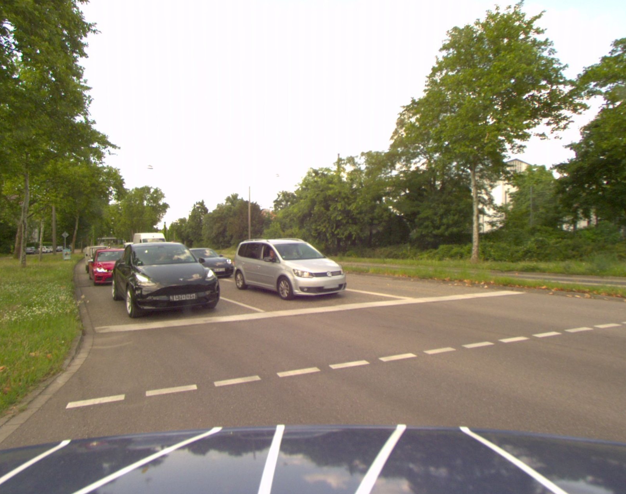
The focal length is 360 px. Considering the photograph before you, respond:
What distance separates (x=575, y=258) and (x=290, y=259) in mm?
20103

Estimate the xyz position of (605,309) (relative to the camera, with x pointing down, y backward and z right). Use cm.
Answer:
(139, -856, 642)

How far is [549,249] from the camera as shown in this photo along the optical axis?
2377 centimetres

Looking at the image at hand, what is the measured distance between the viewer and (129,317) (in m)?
7.11

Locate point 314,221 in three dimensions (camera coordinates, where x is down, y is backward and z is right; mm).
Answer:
(-2424, -33744, -6)

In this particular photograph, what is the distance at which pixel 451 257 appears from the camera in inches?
1037

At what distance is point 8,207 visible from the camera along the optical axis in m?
28.3

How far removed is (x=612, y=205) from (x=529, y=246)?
11.7 m

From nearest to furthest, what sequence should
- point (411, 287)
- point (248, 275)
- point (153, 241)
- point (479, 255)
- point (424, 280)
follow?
1. point (248, 275)
2. point (411, 287)
3. point (424, 280)
4. point (479, 255)
5. point (153, 241)

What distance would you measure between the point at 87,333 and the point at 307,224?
2880 centimetres

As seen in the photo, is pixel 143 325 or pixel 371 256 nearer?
pixel 143 325

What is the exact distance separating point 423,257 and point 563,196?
11.4m

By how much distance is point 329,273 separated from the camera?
935 centimetres

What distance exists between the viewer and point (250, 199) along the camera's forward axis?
201ft

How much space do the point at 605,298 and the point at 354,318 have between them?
20.5 feet

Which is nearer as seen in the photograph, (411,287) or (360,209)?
(411,287)

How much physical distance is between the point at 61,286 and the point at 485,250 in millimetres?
24346

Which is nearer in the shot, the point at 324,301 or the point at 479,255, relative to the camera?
the point at 324,301

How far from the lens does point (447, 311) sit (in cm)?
834

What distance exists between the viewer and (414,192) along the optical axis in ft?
104

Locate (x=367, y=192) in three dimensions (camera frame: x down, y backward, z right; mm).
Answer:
(-4415, -29360, 4209)

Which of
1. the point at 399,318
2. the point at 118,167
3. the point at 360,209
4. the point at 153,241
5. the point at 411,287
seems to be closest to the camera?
the point at 399,318

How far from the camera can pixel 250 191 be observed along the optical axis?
61.2 meters
